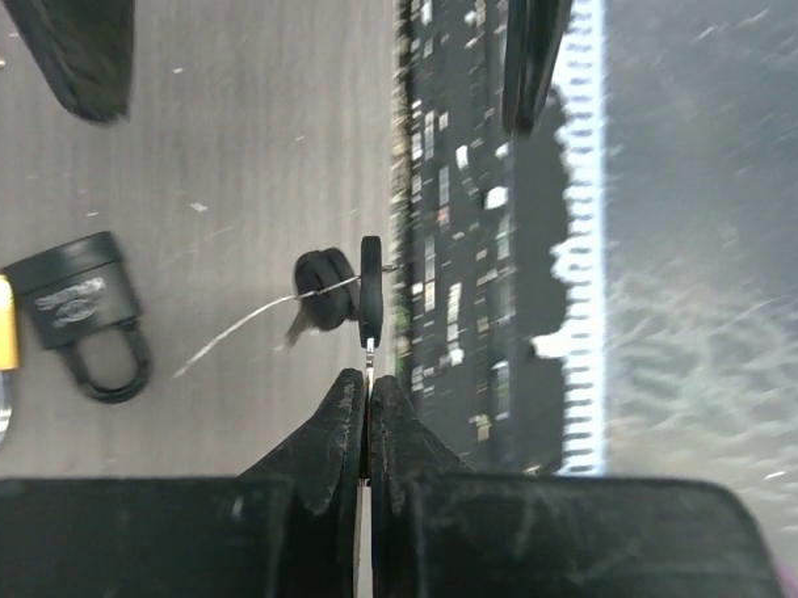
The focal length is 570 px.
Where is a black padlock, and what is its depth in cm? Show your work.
Pixel: (71, 287)
Opposite edges: (56, 246), (115, 402)
Apparent size = √((115 − 56)² + (402 − 246)²) = 167 px
Physical size ≈ 8.7 cm
Depth = focal length × physical size ÷ apparent size = 570 × 8.7 ÷ 167 = 29.7 cm
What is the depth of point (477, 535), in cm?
3.3
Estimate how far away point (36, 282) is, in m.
0.284
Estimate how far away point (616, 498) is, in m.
0.034
